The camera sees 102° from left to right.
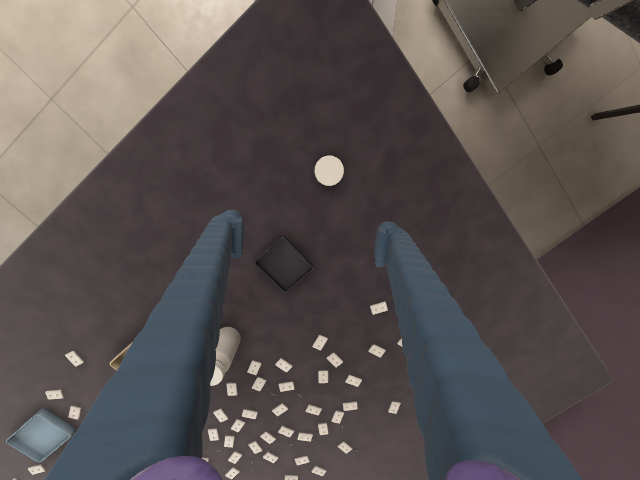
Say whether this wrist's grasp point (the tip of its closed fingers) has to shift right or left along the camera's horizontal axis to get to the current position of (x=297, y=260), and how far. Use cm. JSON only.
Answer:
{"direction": "left", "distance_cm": 3.4}

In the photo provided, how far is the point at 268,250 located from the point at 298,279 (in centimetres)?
8.5

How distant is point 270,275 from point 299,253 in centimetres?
7.6

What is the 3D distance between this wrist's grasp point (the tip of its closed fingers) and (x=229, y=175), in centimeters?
25.6

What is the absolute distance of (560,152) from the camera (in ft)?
3.985

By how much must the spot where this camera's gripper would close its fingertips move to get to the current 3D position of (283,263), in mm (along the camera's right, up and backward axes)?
(-61, -50, -216)

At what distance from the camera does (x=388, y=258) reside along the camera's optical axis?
0.250 meters

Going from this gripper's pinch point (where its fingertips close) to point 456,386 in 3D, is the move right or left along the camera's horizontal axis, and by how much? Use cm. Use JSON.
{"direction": "right", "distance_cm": 4.9}

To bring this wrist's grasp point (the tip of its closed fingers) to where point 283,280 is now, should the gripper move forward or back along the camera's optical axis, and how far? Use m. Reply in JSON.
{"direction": "forward", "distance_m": 0.225}

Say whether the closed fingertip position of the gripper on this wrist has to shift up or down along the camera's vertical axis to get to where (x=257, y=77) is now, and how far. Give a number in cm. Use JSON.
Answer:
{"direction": "up", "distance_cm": 26.6}

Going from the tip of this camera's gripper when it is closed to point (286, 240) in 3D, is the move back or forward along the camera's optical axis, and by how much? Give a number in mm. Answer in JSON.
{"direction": "forward", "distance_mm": 193}

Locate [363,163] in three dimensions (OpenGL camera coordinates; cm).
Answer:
(7.9, 14.0, -47.8)

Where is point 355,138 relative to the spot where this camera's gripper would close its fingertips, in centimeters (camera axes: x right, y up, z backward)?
(7.4, 17.7, -16.4)

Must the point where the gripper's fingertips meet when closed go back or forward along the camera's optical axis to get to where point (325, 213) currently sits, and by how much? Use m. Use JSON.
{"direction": "forward", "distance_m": 0.196}

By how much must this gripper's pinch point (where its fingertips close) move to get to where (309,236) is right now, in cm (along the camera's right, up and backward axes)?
(-1.0, 0.3, -20.7)

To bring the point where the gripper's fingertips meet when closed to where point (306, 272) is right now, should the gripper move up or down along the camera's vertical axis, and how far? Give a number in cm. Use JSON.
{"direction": "down", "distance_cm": 6.9}

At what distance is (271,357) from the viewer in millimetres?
577

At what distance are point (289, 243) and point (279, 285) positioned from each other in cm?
9.1

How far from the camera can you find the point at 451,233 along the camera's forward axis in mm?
519

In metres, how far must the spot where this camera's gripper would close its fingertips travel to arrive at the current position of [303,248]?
0.215
